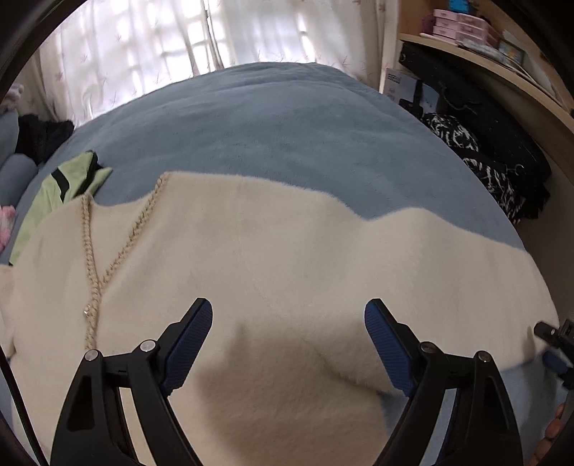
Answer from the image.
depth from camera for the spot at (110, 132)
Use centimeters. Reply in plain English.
Looks like 47.1 cm.
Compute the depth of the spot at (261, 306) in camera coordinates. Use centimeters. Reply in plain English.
17.2 cm.
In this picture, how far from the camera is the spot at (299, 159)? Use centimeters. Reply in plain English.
Looks like 30.0 cm.
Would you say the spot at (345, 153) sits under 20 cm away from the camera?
no
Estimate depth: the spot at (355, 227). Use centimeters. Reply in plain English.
It's 21.5 cm away.
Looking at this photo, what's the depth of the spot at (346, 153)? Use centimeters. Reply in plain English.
Roughly 30.8 cm.
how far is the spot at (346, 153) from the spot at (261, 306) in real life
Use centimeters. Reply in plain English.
Roughly 25.6 cm in a straight line.
